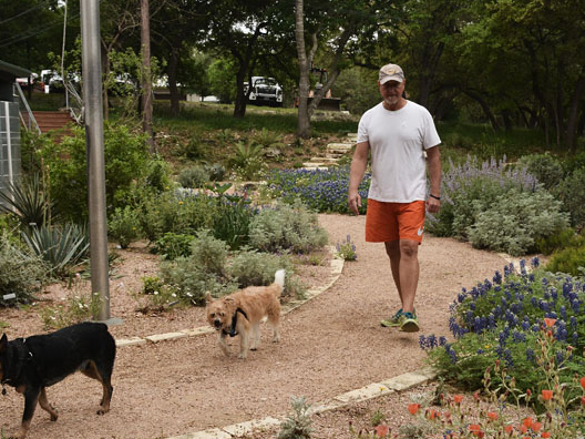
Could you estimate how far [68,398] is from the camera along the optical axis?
4561 millimetres

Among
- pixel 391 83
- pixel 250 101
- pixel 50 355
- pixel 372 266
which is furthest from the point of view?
pixel 250 101

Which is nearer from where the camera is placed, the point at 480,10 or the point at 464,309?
the point at 464,309

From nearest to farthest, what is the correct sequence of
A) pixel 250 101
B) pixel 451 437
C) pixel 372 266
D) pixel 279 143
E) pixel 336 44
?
pixel 451 437 < pixel 372 266 < pixel 279 143 < pixel 336 44 < pixel 250 101

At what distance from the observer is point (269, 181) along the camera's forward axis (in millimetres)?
16771

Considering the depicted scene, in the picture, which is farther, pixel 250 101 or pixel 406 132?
pixel 250 101

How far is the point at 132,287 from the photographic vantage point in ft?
24.1

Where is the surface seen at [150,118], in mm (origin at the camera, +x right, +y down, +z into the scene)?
(-3744, -2673, 19838)

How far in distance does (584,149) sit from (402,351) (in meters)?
21.5

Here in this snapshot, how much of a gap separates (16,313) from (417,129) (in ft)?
12.5

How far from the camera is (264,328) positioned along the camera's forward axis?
6.27m

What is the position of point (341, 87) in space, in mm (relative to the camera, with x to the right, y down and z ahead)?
(3929, -10486, 58413)

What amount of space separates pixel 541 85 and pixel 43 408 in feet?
92.4

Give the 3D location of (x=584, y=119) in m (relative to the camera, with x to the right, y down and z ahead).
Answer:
(13.68, -4.71, 33.70)

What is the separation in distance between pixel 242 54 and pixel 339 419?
3212 cm

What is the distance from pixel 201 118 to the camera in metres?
30.2

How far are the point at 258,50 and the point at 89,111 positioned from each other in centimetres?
2975

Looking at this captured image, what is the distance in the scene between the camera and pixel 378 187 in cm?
586

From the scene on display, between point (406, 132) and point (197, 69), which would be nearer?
point (406, 132)

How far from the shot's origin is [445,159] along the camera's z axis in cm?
2036

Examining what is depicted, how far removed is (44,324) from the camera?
608 centimetres

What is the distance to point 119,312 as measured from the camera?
259 inches

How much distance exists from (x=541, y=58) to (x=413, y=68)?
669 centimetres
